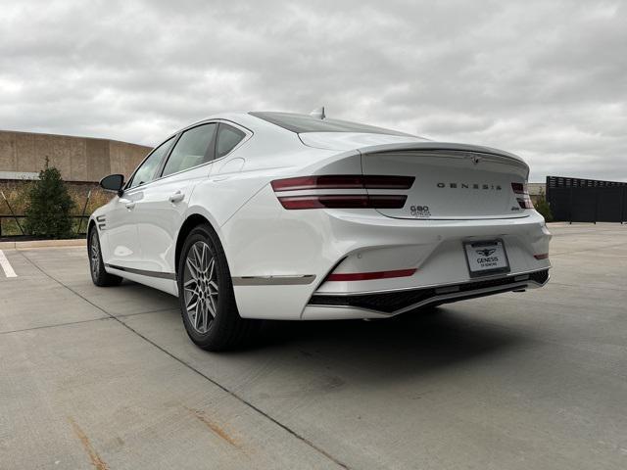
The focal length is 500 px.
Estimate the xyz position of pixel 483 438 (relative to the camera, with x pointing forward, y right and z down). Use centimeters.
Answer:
(198, 67, 80)

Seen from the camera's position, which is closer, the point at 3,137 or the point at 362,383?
the point at 362,383

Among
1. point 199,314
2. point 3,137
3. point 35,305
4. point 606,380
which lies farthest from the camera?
point 3,137

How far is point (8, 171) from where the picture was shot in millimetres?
21984

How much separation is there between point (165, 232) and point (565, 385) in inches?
109

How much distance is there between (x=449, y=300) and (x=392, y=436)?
0.83 meters

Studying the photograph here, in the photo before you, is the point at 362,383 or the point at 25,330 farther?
the point at 25,330

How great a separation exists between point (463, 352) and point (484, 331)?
0.61m

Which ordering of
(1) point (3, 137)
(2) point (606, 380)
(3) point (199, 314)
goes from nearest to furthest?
(2) point (606, 380) < (3) point (199, 314) < (1) point (3, 137)

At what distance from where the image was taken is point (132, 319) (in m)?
4.07

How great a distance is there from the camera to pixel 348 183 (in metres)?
2.40

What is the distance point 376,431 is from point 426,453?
24 centimetres

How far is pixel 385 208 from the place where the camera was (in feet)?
8.06

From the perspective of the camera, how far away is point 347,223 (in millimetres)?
2318

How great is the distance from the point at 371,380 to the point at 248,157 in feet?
4.76

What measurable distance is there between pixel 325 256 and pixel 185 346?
1.45m

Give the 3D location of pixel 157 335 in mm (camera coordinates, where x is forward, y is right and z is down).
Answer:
(3586, -1114, 716)

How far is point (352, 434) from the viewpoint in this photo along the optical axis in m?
2.03

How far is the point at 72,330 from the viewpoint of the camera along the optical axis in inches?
147

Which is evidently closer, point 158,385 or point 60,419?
point 60,419

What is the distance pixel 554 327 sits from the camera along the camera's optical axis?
12.2 ft

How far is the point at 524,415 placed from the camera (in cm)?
219

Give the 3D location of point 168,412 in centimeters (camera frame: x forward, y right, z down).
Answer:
(228, -65, 81)
